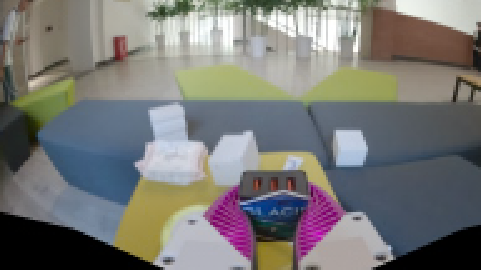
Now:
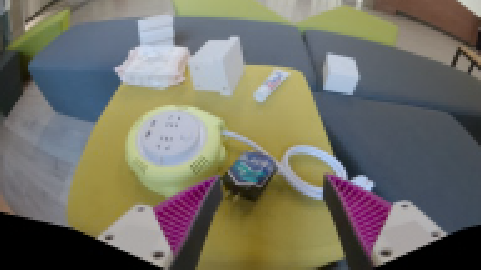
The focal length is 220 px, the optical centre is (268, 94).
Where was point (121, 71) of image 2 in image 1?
[141, 167]
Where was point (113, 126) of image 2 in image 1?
[143, 220]
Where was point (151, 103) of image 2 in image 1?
[176, 199]
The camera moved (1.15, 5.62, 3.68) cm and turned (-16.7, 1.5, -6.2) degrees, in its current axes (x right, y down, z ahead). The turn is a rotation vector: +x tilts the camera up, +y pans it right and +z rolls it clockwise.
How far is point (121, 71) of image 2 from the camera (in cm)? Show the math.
In image 1: (141, 167)
Lens distortion: too large to triangulate
Estimated depth ≈ 37.6 cm
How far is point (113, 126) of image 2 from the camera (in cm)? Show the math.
In image 1: (143, 220)
Lens distortion: too large to triangulate
Estimated depth ≈ 31.0 cm
